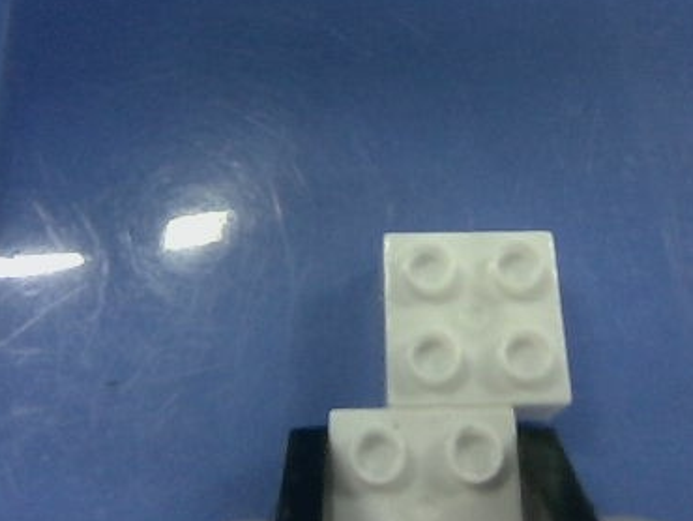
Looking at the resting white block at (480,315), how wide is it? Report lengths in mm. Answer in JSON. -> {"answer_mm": 32}
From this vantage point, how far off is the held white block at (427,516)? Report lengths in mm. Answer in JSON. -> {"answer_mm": 142}
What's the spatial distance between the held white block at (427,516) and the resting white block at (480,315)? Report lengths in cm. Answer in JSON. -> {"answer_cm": 3.6}
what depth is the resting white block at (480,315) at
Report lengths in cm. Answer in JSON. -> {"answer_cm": 15.7}
